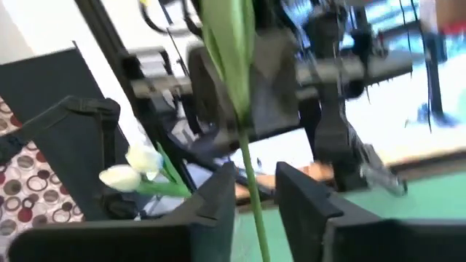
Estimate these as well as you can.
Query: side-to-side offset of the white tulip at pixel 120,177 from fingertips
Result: Left: 15.5 cm.
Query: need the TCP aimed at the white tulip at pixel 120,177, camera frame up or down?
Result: Down.
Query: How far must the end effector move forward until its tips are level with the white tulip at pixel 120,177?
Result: 15.6 cm.
